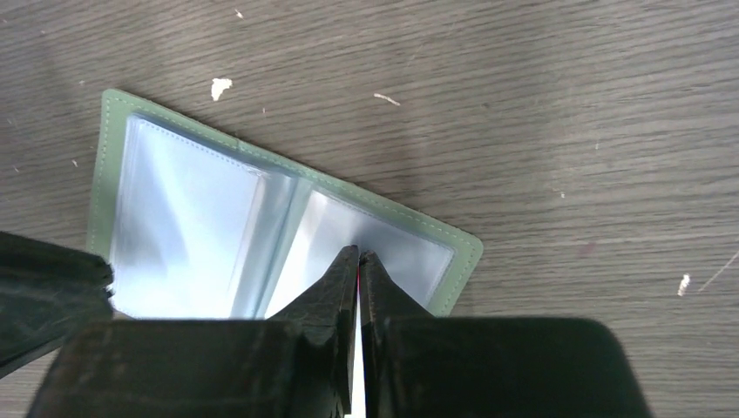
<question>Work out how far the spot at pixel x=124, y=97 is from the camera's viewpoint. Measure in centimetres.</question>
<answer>15.3</answer>
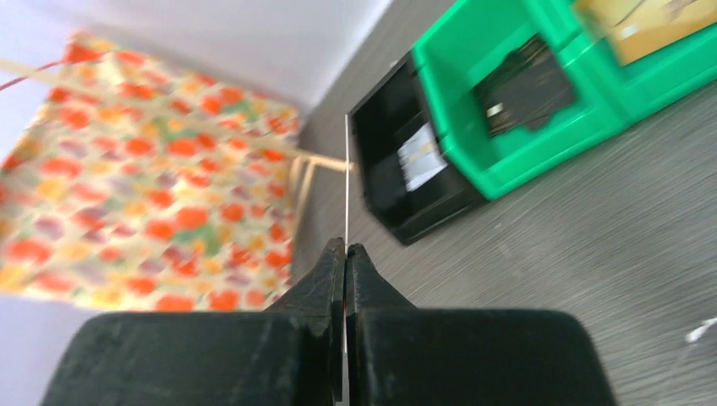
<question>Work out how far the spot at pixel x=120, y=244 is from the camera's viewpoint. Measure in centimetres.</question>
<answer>42.3</answer>
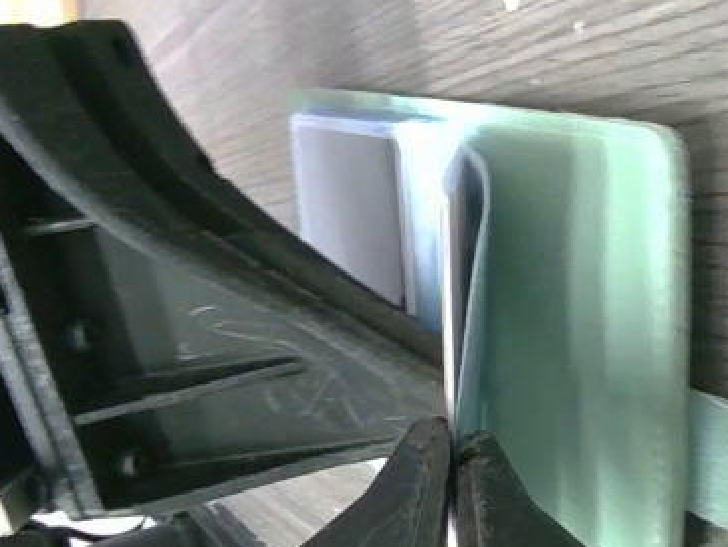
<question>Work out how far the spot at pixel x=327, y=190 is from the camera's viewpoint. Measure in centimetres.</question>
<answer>23.0</answer>
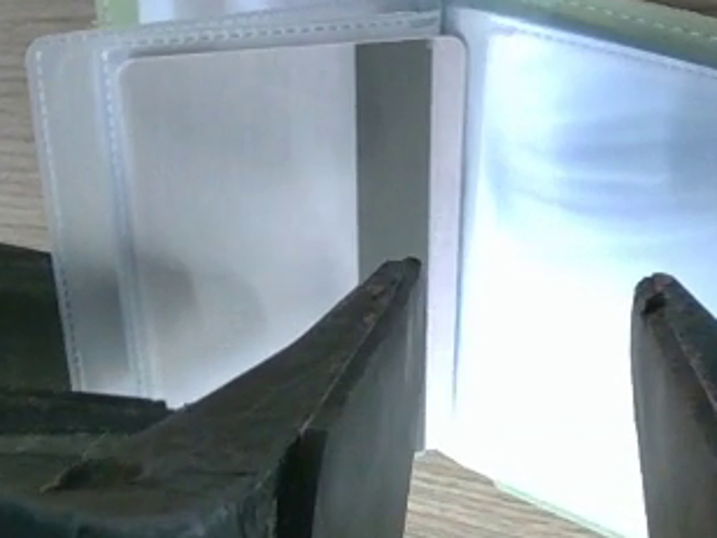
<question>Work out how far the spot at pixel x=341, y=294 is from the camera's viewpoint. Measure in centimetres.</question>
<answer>18.2</answer>
